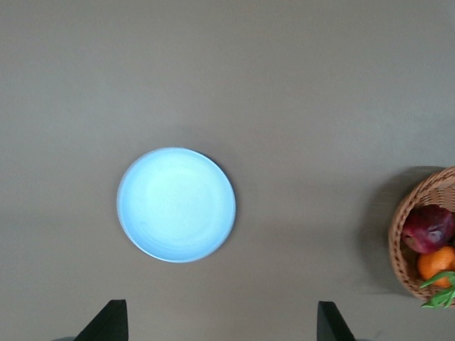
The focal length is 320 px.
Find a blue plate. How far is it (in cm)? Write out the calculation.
Position in the image: (176, 196)
Endpoints: (117, 205), (235, 205)
Size in pixels = 235 - 117 = 118 px
Physical size ≈ 20.1 cm
Depth = focal length · physical size / size in pixels = 320 · 20.1 / 118 = 54.5 cm
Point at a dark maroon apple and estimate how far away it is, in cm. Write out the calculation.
Position in the image: (429, 223)
Endpoints: (416, 251), (440, 207)
Size in pixels = √((440 - 416)² + (251 - 207)²) = 50 px
Physical size ≈ 8.4 cm
Depth = focal length · physical size / size in pixels = 320 · 8.4 / 50 = 53.8 cm
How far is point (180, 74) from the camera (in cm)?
54.6
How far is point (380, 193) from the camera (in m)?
0.586
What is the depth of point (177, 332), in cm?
61.1
